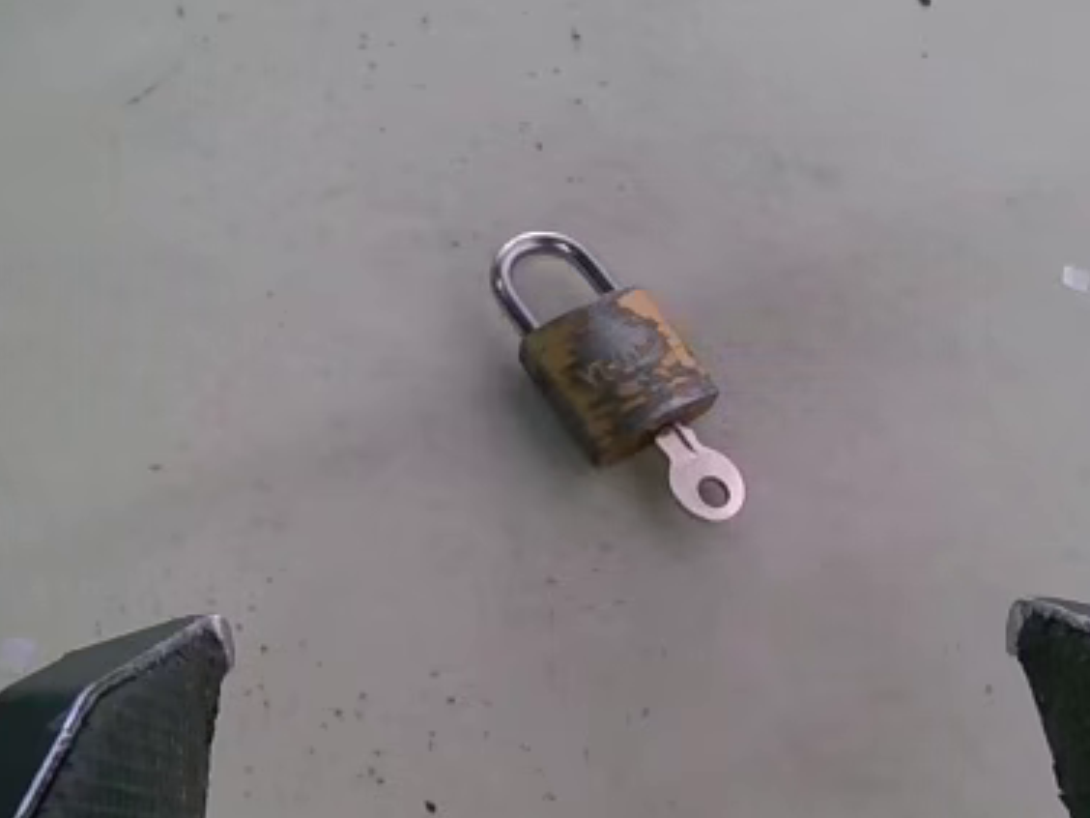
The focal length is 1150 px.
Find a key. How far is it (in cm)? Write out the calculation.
Pixel: (702, 480)
Opposite edges: (659, 436), (735, 512)
Apparent size = sqrt((735 - 659)**2 + (512 - 436)**2) = 107 px
Real size ~ 1.7 cm
Depth = focal length * real size / apparent size = 1150 * 1.7 / 107 = 18.3 cm
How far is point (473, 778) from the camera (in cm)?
16.7
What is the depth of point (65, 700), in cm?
7.4
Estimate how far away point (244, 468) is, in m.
0.184
